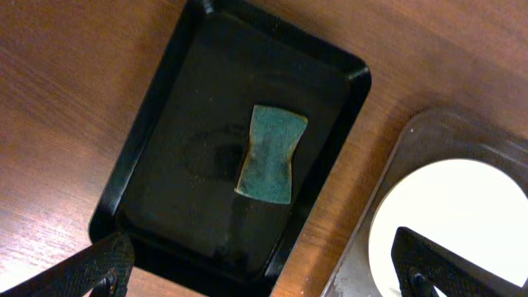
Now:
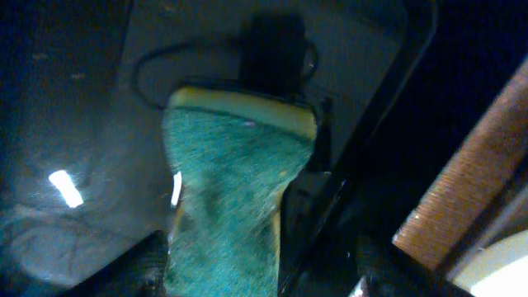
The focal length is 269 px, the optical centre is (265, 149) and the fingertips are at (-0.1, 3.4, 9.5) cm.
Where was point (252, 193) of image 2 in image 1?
[283, 145]
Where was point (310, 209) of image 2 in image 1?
[307, 169]
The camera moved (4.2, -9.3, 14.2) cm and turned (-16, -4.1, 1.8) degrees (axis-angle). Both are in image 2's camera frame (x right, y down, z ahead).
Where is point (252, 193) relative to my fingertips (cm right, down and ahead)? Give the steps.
Match in image 1: (283, 145)
Lens distortion: small
Corrected for the turn = (283, 145) rotated by (16, 4.1, -1.8) degrees = (302, 66)
Shift in y = 66 - 193 = -127 px
Pixels from centre = 66 - 149 = -83 px
Depth = (focal length * move down - pixels from centre * move ahead) / shift = (269 * (-9.3) - (-83) * 14.2) / (-127) = (-2501.7 - (-1178.6)) / (-127) = -1323.1 / (-127) = 10.4 cm
Right of the camera = (x - centre x) * depth / focal length = (252 - 265) * 10.4 / 269 = -0.5 cm
Down from the camera = (y - centre y) * depth / focal length = (193 - 149) * 10.4 / 269 = 1.7 cm
Offset = (right, down, depth) - fingertips = (-0.5, 1.7, 10.4) - (-0.1, 3.4, 9.5) = (-0.4, -1.7, 0.9) cm
Is that point where the fingertips would close? no
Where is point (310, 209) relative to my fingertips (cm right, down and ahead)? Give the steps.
Match in image 1: (307, 169)
Lens distortion: small
Corrected for the turn = (307, 169) rotated by (16, 4.1, -1.8) degrees = (328, 91)
Shift in y = 91 - 209 = -118 px
Pixels from centre = 91 - 149 = -58 px
Depth = (focal length * move down - pixels from centre * move ahead) / shift = (269 * (-9.3) - (-58) * 14.2) / (-118) = (-2501.7 - (-823.6)) / (-118) = -1678.1 / (-118) = 14.2 cm
Right of the camera = (x - centre x) * depth / focal length = (310 - 265) * 14.2 / 269 = 2.4 cm
Down from the camera = (y - centre y) * depth / focal length = (209 - 149) * 14.2 / 269 = 3.2 cm
Offset = (right, down, depth) - fingertips = (2.4, 3.2, 14.2) - (-0.1, 3.4, 9.5) = (2.5, -0.2, 4.7) cm
Is that point where the fingertips would close? no
